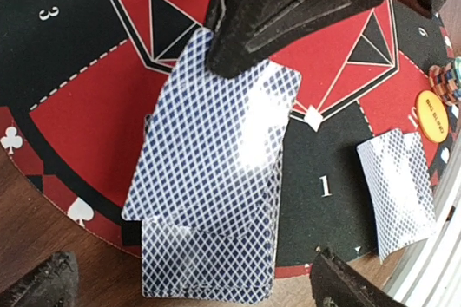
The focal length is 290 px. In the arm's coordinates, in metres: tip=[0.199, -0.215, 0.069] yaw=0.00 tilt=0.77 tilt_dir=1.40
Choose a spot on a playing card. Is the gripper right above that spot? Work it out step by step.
Playing card: pixel (214, 140)
Going straight down, the gripper lands at: (183, 257)
Offset right in the picture ~ 0.010 m
Offset up in the picture ~ 0.050 m
Picture right, in the arm's axes = (cos(yaw), sin(yaw)) = (cos(0.00), sin(0.00)) = (1.000, 0.000)
Picture up, in the arm's axes = (-sin(yaw), cos(yaw)) = (0.000, 1.000)
Move = offset right * picture right + offset up * picture up = 0.010 * (1.000, 0.000) + 0.050 * (0.000, 1.000) = (0.010, 0.050) m
New position = tip + move = (0.199, -0.215) + (0.010, 0.050) = (0.209, -0.165) m
Length of the move = sqrt(0.010**2 + 0.050**2) = 0.051 m
Lined up (within 0.02 m)? 0.051 >= 0.02, so no
